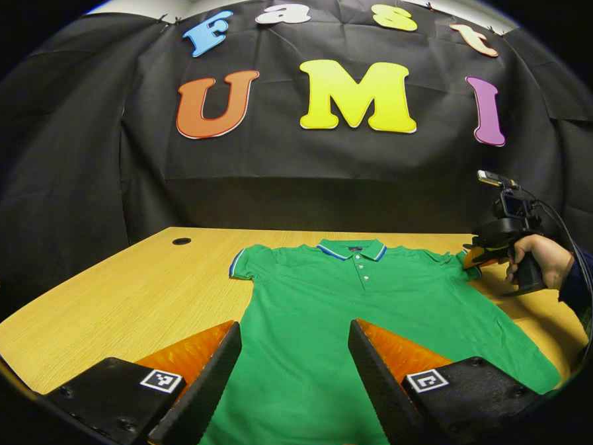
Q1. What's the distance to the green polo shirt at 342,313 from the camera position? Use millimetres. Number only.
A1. 258

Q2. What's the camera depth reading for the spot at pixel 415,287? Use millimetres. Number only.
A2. 301

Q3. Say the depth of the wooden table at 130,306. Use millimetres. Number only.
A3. 231

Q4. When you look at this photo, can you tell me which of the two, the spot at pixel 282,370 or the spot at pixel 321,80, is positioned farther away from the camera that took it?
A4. spot at pixel 321,80

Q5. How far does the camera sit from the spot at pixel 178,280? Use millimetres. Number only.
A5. 324

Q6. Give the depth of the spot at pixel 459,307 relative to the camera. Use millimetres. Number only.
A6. 226

